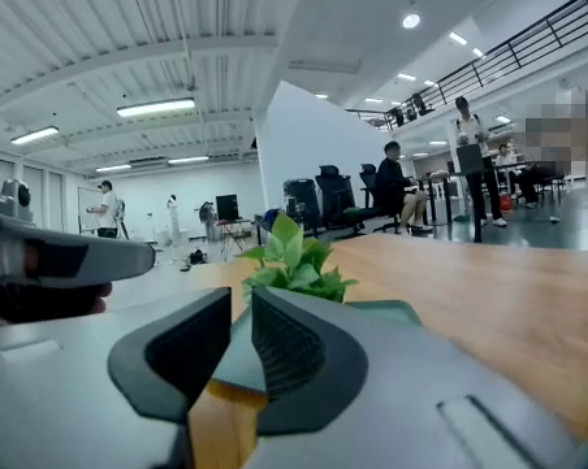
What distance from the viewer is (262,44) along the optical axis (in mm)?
1465

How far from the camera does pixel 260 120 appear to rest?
3.07 metres

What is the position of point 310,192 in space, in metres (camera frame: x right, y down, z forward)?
(0.295, -0.712, 3.404)

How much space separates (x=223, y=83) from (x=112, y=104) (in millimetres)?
1850

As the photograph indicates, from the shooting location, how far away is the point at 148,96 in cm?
192.6

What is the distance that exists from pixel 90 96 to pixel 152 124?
1270mm

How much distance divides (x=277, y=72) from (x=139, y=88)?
6.522ft

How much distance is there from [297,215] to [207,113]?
2.72 meters

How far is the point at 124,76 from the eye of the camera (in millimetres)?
1326

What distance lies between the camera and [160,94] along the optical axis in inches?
77.50

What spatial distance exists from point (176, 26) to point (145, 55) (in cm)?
44.4

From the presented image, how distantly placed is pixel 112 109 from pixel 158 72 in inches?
51.20

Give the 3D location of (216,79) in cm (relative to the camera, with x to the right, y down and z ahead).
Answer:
(-99.6, -214.3, 203.9)

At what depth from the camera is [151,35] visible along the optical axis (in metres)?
0.96

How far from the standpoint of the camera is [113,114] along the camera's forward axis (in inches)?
79.02

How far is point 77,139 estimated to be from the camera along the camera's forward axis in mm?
2080

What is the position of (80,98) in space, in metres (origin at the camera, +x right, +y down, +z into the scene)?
(-2.961, -1.827, 1.274)

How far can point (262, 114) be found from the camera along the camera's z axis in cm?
303.4
